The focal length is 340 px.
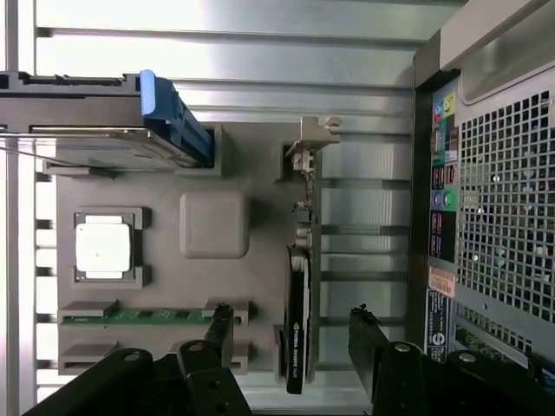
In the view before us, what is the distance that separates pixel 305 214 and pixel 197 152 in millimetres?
77

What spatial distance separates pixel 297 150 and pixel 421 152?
12.6cm

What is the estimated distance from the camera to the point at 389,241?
0.966ft

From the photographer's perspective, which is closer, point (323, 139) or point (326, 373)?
point (323, 139)

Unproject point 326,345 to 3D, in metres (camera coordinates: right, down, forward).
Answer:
(0.043, 0.116, 0.296)

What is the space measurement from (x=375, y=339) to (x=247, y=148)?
201mm

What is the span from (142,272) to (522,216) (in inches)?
10.11

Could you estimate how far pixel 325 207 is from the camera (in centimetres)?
29.3

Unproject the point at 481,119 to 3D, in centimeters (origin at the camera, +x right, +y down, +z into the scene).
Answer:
(13.0, -5.9, 21.5)

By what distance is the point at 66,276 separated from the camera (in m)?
0.28

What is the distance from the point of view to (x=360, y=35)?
287mm

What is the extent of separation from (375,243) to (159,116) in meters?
0.22

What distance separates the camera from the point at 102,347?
0.27 metres

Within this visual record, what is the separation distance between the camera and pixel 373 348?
10.8 centimetres

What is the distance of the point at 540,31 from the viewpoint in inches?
6.60

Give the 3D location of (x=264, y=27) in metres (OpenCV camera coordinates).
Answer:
(-0.011, -0.156, 0.285)

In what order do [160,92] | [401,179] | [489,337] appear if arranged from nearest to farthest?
[160,92], [489,337], [401,179]

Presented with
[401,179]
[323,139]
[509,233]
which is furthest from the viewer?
[401,179]

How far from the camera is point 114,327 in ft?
0.92

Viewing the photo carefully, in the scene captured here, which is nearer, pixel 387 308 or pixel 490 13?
pixel 490 13

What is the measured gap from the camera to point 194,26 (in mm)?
284

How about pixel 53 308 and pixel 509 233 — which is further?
pixel 53 308

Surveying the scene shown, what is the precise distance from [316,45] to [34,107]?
0.23 m
